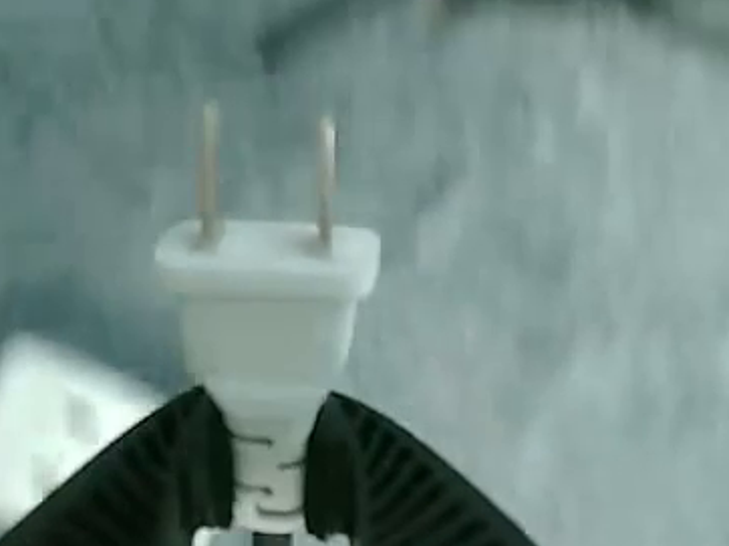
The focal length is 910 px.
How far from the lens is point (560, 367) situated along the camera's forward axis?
203 millimetres

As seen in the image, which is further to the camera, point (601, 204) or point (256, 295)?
point (601, 204)

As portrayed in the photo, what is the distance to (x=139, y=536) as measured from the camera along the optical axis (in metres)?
0.098

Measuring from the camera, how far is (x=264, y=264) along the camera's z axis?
0.344ft

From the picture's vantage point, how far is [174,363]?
0.628 feet

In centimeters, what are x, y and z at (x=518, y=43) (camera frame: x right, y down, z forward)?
(3.4, -5.1, 20.1)

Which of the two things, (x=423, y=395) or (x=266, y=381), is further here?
(x=423, y=395)

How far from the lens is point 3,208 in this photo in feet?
0.610

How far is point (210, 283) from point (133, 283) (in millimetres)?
89

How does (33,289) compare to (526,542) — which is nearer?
(526,542)

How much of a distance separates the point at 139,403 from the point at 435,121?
86 millimetres

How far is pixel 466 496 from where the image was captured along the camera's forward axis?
10.6 cm

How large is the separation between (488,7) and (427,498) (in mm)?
128

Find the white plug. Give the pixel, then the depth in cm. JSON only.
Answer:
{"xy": [266, 291], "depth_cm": 10.6}

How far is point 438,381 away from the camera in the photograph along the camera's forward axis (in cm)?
19.9

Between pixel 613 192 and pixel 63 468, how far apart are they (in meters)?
0.129

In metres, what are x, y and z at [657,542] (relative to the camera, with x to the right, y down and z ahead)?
(0.065, 0.060, 0.207)

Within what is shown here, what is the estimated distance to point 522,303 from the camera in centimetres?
20.1

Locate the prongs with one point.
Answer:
(210,176)
